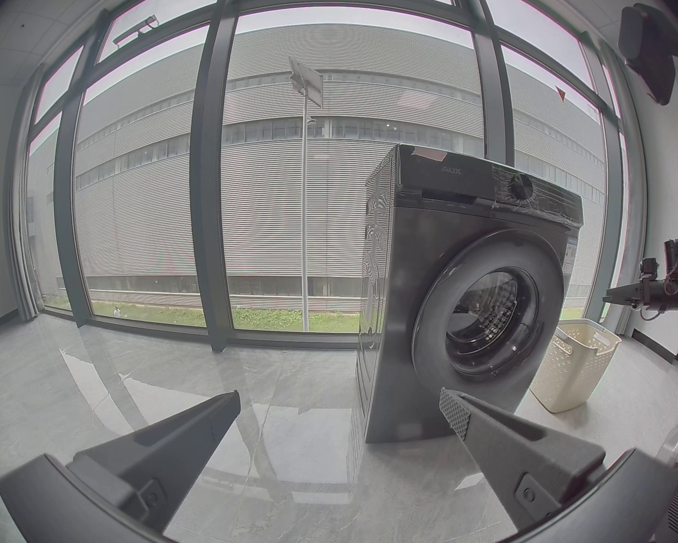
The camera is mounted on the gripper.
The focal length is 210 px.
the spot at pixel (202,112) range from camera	28.9 inches
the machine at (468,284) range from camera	15.6 inches
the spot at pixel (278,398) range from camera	29.7 inches
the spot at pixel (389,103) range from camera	34.9 inches
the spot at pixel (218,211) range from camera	38.3 inches
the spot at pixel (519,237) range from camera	15.7 inches
